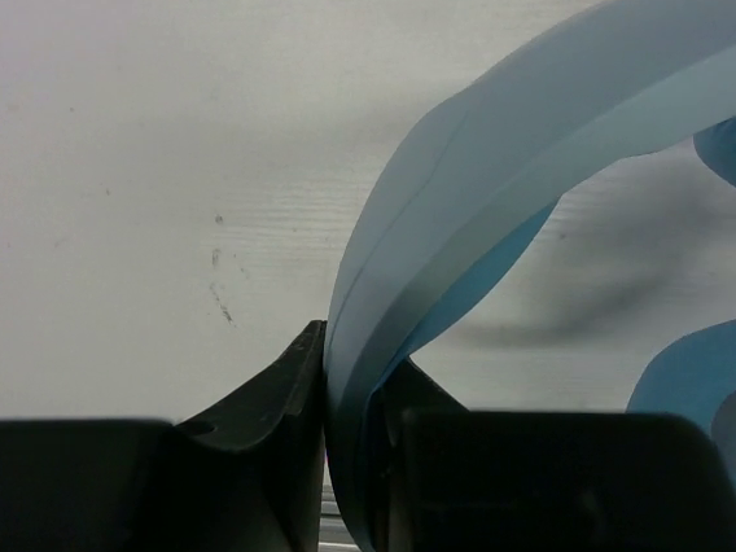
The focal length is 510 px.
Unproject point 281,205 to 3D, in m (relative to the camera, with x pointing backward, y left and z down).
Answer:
(-0.265, 0.045, -0.037)

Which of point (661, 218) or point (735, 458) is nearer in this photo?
point (735, 458)

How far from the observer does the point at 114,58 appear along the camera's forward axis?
0.814 ft

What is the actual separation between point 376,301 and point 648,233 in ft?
0.70

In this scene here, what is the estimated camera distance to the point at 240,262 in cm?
27.7

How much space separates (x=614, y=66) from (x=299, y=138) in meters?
0.20

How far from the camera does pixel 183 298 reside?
0.946ft

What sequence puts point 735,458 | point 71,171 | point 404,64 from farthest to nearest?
point 71,171
point 404,64
point 735,458

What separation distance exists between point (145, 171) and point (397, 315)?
227 mm

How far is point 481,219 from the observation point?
0.07m

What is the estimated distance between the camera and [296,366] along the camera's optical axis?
0.342ft

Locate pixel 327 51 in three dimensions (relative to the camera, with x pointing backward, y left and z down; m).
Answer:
(-0.238, 0.019, -0.106)

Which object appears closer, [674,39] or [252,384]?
[674,39]

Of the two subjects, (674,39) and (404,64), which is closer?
(674,39)

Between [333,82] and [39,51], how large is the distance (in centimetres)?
14.9

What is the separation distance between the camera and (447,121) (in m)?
0.10

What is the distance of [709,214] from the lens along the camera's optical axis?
0.802 feet

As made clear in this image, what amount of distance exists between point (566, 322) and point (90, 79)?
0.28 meters

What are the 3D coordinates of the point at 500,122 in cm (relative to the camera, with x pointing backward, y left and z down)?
(-8.2, -2.1, -2.5)

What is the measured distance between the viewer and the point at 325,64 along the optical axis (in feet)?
0.79

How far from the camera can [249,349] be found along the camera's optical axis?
0.968 ft

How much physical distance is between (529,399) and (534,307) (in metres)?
0.06

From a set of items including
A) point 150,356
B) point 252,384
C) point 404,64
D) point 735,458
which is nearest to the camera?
point 252,384
